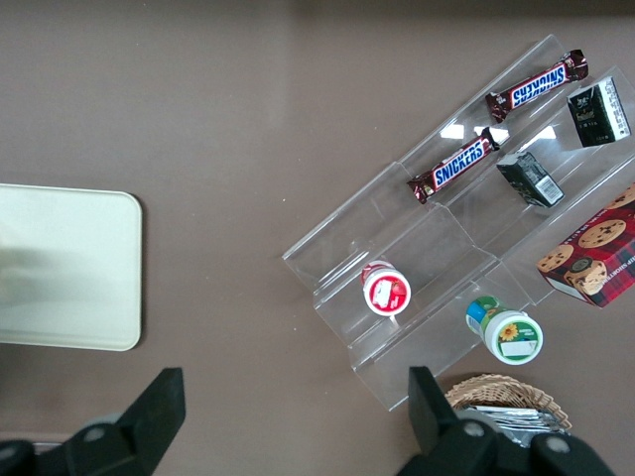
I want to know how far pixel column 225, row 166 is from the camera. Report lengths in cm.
60.1 cm from the camera.
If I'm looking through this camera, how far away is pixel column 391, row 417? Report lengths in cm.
I'd estimate 64.1 cm.
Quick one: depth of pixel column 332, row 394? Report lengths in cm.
It's roughly 63.9 cm from the lens.
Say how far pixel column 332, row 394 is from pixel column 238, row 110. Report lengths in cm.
They're about 47.0 cm apart.
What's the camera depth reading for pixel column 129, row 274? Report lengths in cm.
Somewhere near 62.4 cm.
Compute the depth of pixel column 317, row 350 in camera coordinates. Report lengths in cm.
Approximately 62.9 cm.
